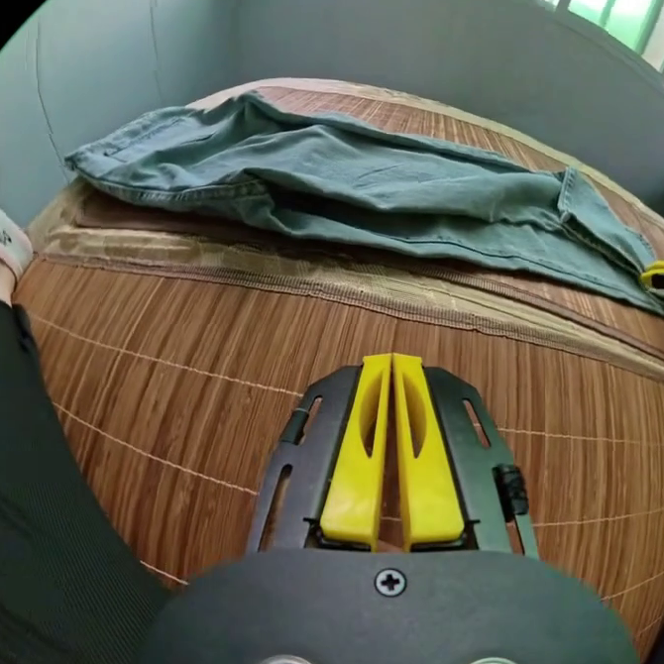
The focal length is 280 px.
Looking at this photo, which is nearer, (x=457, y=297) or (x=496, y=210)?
(x=457, y=297)

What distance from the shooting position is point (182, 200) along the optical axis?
9.84 inches

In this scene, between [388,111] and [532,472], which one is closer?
[532,472]

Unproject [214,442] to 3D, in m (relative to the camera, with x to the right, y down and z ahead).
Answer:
(-0.073, 0.064, 0.155)

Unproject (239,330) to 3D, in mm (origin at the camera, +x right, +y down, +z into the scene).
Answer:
(-65, -2, 193)

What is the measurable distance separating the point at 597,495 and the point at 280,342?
25.3 centimetres

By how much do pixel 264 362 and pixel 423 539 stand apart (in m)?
0.146

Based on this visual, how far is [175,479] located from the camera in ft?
0.475

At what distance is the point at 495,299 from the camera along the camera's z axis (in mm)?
214

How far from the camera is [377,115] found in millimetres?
501

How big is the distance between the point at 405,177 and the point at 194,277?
262 millimetres

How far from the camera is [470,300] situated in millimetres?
209

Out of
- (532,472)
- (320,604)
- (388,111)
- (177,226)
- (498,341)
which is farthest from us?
(388,111)

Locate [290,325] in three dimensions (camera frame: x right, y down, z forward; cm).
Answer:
(-2.8, -0.5, 19.3)

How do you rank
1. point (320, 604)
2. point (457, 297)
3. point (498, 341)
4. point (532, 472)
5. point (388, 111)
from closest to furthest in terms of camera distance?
point (320, 604) < point (532, 472) < point (498, 341) < point (457, 297) < point (388, 111)

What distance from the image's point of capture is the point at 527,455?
0.137 metres

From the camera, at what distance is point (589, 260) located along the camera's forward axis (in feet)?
0.854

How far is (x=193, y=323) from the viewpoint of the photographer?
199 millimetres

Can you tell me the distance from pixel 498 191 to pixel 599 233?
192 millimetres

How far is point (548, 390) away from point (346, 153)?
0.365 metres

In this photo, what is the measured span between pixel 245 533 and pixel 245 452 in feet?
0.155

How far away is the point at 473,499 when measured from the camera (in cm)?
5.8

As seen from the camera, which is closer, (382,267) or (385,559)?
(385,559)
